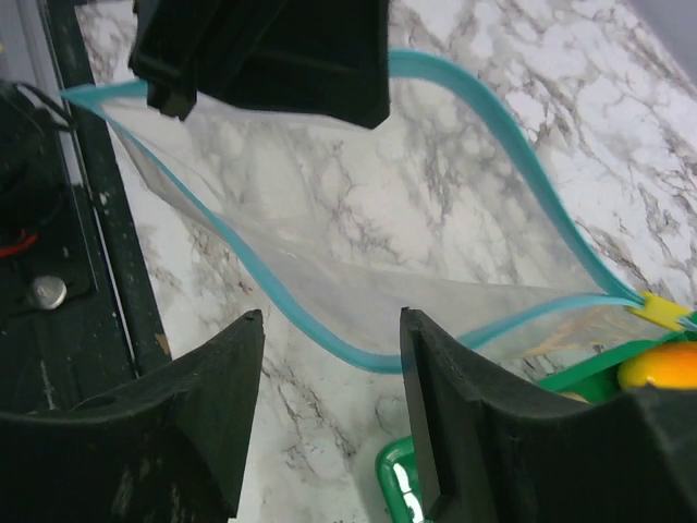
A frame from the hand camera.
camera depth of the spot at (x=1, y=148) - 11.1 inches
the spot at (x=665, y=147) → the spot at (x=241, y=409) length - 24.3 inches
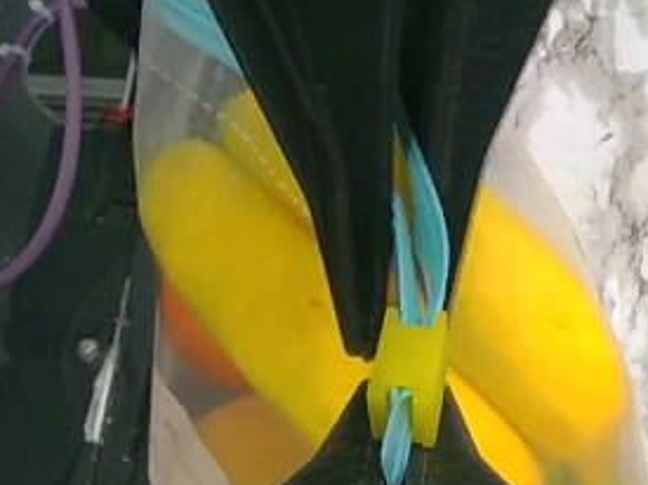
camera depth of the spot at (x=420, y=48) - 5.4 inches
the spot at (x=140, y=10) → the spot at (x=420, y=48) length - 14.1 inches
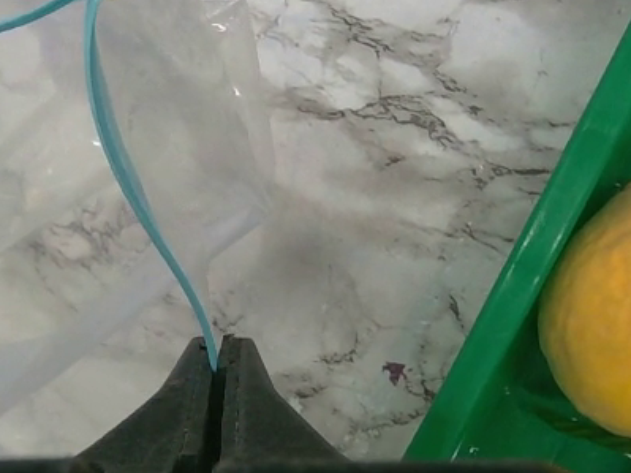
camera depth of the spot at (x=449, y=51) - 10.2 inches
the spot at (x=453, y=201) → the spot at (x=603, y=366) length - 3.8 inches
